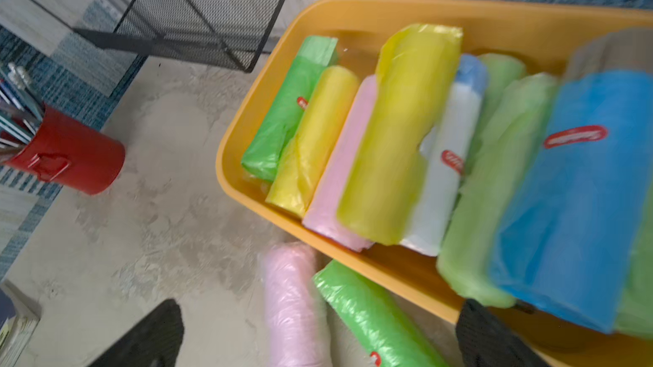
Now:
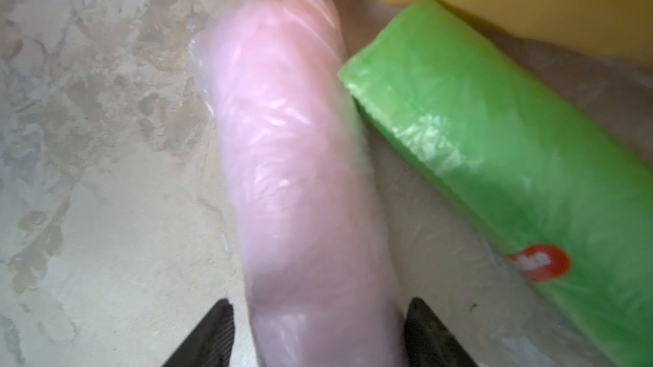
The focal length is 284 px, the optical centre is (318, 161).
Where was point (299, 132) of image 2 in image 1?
[296, 299]
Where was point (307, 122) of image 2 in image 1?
[299, 295]
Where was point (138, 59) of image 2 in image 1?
[222, 238]
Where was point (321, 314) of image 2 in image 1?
out of view
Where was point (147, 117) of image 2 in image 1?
[223, 270]
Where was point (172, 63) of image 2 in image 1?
[240, 243]
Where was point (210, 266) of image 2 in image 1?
[247, 358]
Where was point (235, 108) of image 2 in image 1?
[274, 286]
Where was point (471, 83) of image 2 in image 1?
[354, 289]
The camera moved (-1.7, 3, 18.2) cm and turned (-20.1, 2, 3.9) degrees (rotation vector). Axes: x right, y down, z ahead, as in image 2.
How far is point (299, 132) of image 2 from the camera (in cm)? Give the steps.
In image 1: (296, 299)
Lens distortion: small, but non-square pixels can throw off triangulation
Estimated depth: about 8.9 cm
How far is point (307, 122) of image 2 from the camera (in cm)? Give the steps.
In image 1: (299, 295)
Lens distortion: small, but non-square pixels can throw off triangulation
Estimated depth: about 8.9 cm
